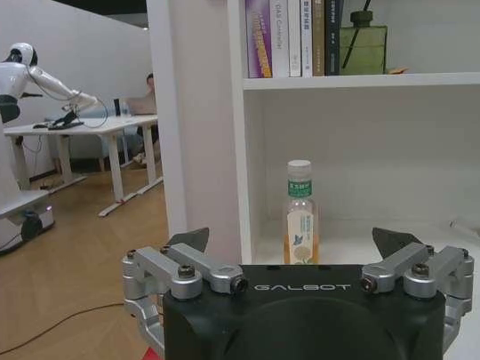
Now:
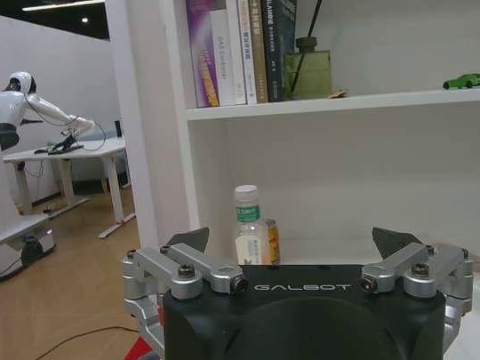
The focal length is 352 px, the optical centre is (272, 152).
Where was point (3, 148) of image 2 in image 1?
[4, 121]
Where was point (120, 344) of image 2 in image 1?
[127, 323]
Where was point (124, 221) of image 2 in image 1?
[123, 201]
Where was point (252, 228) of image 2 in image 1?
[304, 203]
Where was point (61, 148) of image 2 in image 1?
[62, 123]
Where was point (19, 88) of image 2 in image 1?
[20, 60]
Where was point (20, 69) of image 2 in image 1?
[20, 40]
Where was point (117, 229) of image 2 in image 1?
[118, 208]
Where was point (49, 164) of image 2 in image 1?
[46, 140]
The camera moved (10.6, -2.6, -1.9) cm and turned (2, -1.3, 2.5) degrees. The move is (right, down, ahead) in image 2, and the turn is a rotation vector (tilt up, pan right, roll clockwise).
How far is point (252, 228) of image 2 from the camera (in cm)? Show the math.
Same point in image 1: (304, 203)
Lens distortion: small
Corrected for the turn = (304, 203) rotated by (-2, 1.3, -2.5) degrees = (315, 214)
Parallax in x = 315 − 252 = 63 px
Pixels from centre = 315 − 272 = 43 px
Depth = (focal length × move right − pixels from centre × move ahead) ÷ parallax = (352 × 10.6 − 43 × (-1.9)) ÷ 63 = (3731.2 − (-81.7)) ÷ 63 = 3812.9 ÷ 63 = 60.5 cm
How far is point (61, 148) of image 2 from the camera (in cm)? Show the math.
Same point in image 1: (62, 123)
Lens distortion: small
Corrected for the turn = (62, 123) rotated by (-2, 1.3, -2.5) degrees = (72, 145)
Parallax in x = 72 − 61 = 11 px
Pixels from centre = 72 − 272 = -200 px
Depth = (focal length × move right − pixels from centre × move ahead) ÷ parallax = (352 × 10.6 − (-200) × (-1.9)) ÷ 11 = (3731.2 − 380) ÷ 11 = 3351.2 ÷ 11 = 304.7 cm
